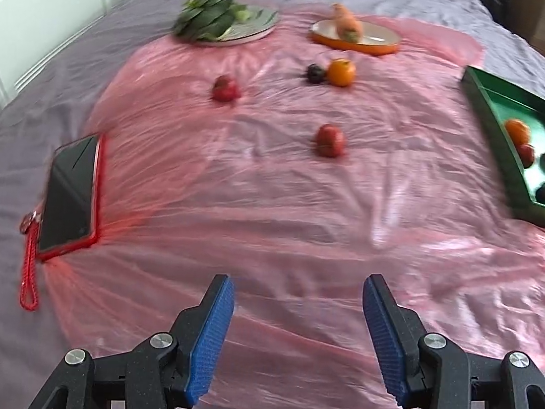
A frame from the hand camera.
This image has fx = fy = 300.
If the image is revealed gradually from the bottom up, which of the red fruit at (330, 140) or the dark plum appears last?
the dark plum
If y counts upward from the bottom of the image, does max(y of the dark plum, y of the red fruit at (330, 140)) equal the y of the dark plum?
yes
